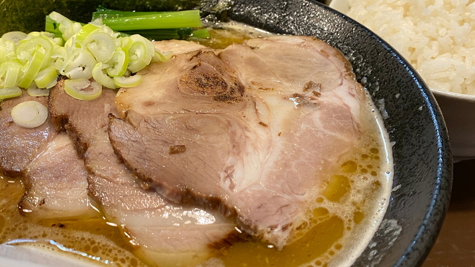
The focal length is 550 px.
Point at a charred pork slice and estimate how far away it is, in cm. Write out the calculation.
Position in the image: (242, 128)
Edges: (111, 142), (360, 115)
Apparent size = sqrt((360 - 111)^2 + (142 - 115)^2) = 250 px
Real size: about 9.0 cm
Depth = focal length * real size / apparent size = 550 * 9.0 / 250 = 19.8 cm
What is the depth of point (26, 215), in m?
0.186
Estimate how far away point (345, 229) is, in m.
0.181
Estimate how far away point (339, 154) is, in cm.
20.1
